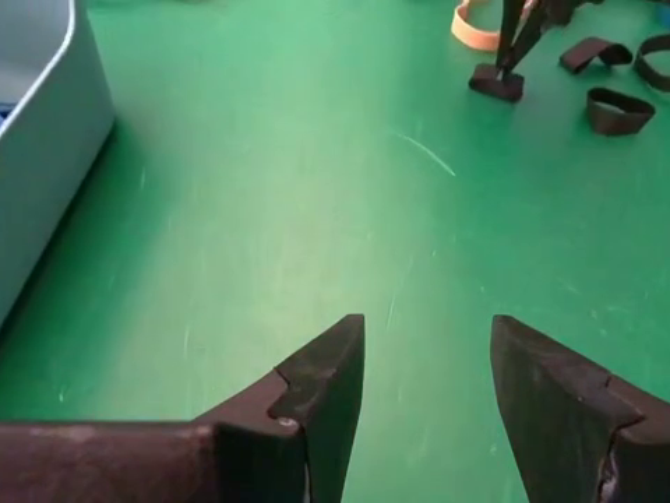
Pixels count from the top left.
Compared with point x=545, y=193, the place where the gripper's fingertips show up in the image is lower.
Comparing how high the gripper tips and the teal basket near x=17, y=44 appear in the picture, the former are lower.
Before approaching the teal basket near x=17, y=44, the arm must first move 0.238m left and 0.083m up.
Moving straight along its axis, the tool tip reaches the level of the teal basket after 0.204m.
